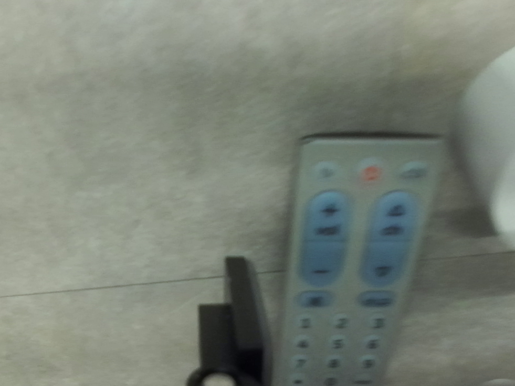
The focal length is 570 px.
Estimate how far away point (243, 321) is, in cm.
11.9
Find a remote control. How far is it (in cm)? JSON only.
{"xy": [368, 175], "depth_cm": 18.3}
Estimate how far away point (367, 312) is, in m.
0.22
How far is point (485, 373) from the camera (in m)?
0.29
